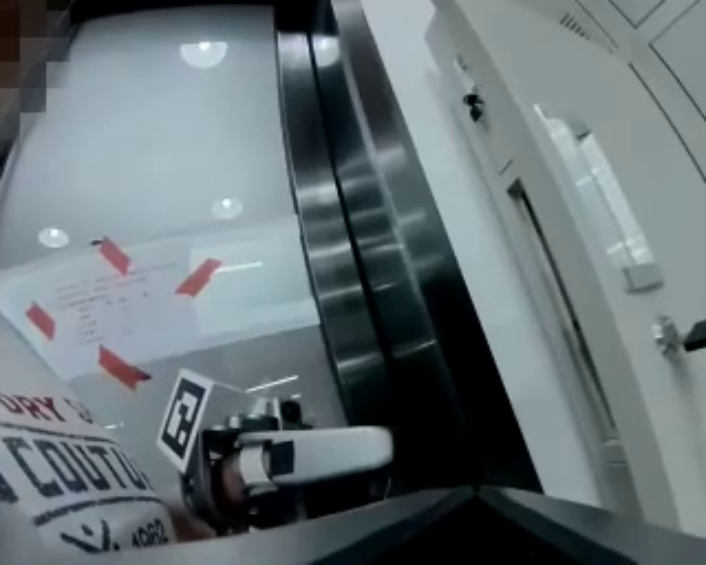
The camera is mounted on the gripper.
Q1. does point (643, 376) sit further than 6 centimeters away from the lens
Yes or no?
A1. yes

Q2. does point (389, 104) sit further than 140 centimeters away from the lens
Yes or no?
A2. no

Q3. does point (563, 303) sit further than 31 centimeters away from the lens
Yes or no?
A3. yes

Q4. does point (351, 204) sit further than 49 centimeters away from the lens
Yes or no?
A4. yes

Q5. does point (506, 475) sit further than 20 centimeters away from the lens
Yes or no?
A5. yes

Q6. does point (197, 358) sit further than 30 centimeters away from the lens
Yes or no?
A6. yes

